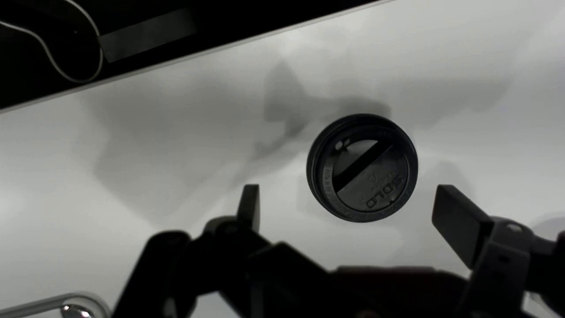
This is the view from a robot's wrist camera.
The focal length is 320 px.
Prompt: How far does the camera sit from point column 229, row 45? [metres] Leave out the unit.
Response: 0.209

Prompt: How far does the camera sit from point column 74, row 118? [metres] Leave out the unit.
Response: 0.208

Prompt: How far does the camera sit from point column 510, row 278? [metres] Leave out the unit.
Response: 0.084

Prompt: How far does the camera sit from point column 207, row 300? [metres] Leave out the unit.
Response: 0.241

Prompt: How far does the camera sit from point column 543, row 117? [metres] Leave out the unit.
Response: 0.239

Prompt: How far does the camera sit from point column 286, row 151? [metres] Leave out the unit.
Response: 0.226

